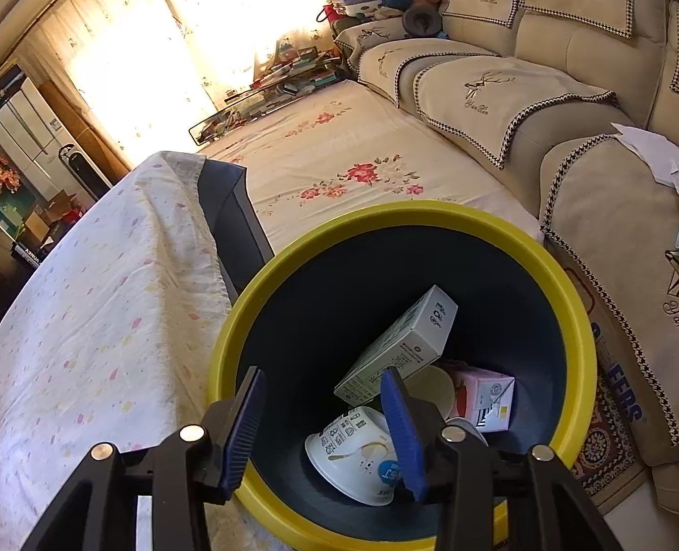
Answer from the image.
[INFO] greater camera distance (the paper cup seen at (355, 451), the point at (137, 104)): The point at (137, 104).
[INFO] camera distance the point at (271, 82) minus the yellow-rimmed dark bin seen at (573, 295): 188 centimeters.
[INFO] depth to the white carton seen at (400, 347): 22 centimeters.
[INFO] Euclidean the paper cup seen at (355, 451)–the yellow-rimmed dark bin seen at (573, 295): 18 centimeters.
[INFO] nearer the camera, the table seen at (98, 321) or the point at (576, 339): The point at (576, 339).
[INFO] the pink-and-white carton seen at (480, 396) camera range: 22 centimeters.
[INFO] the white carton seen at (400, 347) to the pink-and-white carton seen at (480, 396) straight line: 9 centimeters.
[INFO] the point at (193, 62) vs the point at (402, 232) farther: The point at (193, 62).
